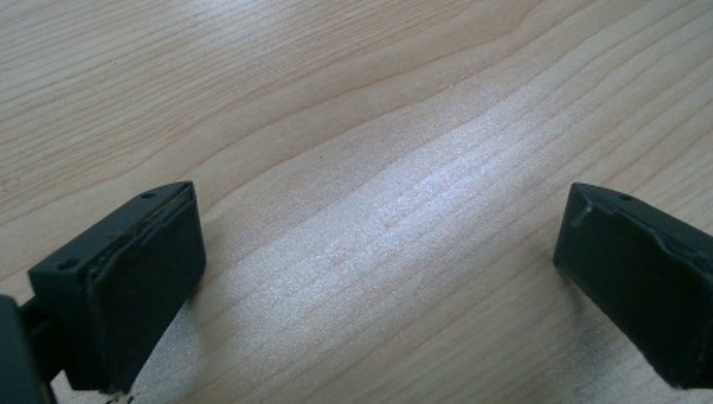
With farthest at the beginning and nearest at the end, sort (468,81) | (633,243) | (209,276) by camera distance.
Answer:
(468,81) → (209,276) → (633,243)

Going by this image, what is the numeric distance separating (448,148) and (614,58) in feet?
0.24

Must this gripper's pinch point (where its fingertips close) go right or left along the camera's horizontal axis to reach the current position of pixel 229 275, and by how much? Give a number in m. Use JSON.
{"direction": "left", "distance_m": 0.043}

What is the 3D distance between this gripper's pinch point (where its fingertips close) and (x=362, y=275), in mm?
25

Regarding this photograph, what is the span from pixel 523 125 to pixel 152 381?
0.12 meters

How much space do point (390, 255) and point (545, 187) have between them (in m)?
0.05

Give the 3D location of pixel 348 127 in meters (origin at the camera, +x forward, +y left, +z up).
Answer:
(0.113, 0.002, 0.023)

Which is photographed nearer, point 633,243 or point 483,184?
point 633,243

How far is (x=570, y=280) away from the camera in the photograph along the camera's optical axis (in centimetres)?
9.6

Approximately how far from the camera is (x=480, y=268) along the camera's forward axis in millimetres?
97

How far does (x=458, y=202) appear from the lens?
0.342 feet

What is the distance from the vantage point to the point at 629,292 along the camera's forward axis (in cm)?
6.9

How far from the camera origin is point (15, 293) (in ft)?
0.30

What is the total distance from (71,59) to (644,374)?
0.19 meters

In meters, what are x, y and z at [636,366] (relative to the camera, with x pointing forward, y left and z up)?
(0.088, -0.068, -0.040)

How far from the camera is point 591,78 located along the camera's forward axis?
12.3 cm

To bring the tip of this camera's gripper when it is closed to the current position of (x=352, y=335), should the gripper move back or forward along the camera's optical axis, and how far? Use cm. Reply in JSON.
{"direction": "back", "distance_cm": 2.1}

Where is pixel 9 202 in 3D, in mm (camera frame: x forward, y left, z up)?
(102, 98, 0)

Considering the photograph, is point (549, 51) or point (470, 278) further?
point (549, 51)

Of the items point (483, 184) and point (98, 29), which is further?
point (98, 29)

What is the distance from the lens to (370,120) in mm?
114

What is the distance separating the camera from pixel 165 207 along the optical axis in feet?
0.24

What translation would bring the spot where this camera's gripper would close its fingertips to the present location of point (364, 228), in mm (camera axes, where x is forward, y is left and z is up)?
(-11, 8, -5)

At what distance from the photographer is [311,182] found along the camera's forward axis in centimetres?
10.6

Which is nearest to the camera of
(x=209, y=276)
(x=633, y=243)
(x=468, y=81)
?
(x=633, y=243)

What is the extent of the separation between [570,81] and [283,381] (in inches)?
5.01
